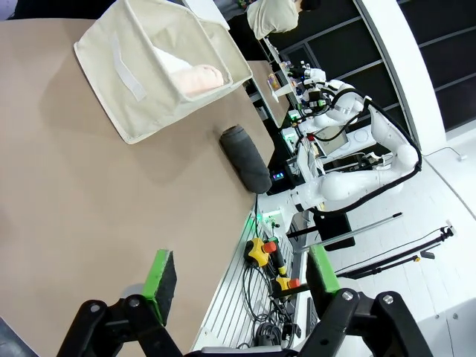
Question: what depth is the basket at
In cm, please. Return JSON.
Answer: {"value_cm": 34.9}

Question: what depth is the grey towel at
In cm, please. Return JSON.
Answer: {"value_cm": 72.8}

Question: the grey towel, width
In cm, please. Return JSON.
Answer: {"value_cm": 8.5}

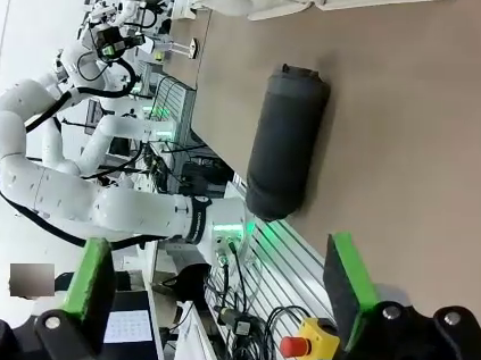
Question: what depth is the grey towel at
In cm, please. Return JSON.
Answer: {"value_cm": 51.8}

